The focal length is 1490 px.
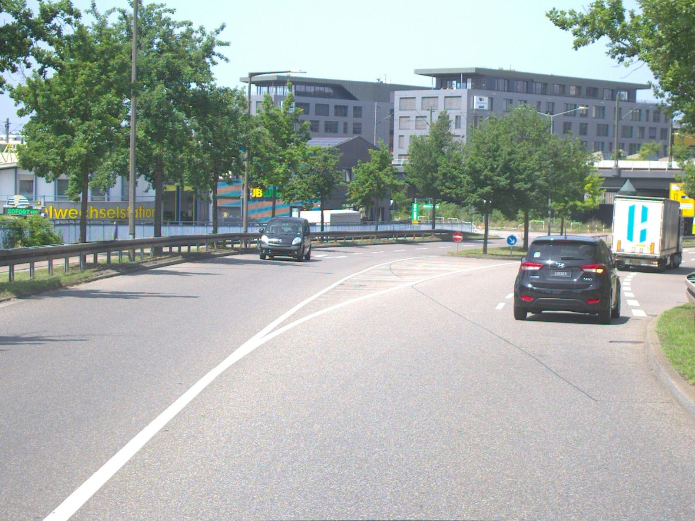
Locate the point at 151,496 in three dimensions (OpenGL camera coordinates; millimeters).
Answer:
(-1121, -1338, -8534)

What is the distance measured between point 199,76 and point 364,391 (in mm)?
39550

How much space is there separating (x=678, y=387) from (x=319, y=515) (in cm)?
785

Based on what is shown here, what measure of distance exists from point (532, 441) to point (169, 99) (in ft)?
136

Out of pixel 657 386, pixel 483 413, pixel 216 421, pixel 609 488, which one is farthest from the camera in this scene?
pixel 657 386

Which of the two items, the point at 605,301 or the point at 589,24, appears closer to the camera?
the point at 605,301

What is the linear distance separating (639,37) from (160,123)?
26286 mm

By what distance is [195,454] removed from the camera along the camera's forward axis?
1006 centimetres

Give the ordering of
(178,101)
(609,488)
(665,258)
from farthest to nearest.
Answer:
(665,258)
(178,101)
(609,488)

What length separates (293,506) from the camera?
8240 mm

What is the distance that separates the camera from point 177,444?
414 inches

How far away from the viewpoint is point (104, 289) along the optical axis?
31.2 metres

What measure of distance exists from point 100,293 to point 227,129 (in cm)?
2561

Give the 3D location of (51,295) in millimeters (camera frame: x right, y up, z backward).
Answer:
(-5725, -663, -28860)

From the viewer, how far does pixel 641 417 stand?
42.3ft

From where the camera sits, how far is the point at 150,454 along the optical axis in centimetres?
999

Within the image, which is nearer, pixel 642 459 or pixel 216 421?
pixel 642 459

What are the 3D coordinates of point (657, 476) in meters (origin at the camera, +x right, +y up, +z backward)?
(2.02, -1.39, -9.66)

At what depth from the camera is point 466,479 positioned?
30.2 feet

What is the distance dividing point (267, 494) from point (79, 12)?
68.9ft

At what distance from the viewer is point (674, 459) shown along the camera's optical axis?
34.0 feet

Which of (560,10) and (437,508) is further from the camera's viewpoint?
(560,10)

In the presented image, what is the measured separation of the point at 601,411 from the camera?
1325cm
